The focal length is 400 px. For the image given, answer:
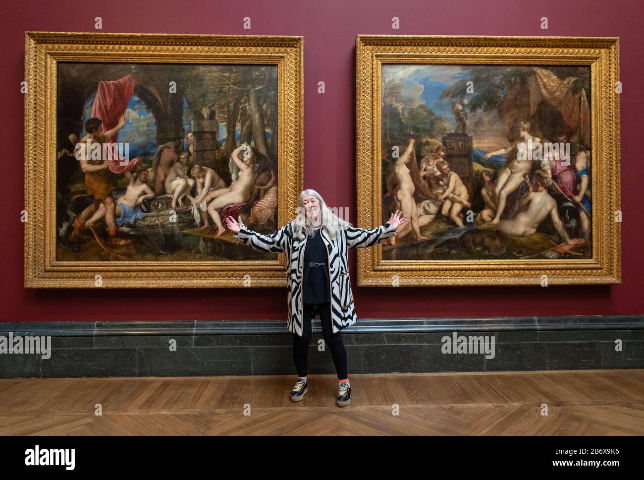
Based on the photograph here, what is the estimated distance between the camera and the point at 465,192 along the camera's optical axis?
430 centimetres

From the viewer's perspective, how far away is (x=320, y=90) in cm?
432

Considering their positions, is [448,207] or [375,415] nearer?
[375,415]

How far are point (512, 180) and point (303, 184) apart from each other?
2242mm

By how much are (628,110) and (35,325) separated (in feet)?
22.1

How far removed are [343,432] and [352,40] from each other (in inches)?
150

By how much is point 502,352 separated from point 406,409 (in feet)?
4.95

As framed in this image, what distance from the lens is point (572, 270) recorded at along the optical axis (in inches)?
171

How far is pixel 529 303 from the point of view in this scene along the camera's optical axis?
4.42m

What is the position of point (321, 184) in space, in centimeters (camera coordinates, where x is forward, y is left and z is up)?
(432, 1, 59)

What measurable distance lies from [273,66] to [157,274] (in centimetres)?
250

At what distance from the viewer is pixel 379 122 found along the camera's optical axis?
4.22 metres

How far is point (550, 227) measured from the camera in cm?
434

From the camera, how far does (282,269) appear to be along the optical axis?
4238 mm

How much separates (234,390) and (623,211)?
455 cm

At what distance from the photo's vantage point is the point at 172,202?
421 cm

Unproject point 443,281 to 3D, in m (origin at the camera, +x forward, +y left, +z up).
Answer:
(4.29, -1.30, -0.44)

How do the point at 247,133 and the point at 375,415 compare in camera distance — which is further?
the point at 247,133

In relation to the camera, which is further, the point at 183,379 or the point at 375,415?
the point at 183,379

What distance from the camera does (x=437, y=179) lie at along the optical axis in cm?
429

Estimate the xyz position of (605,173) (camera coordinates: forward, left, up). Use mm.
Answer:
(4336, -3054, 717)
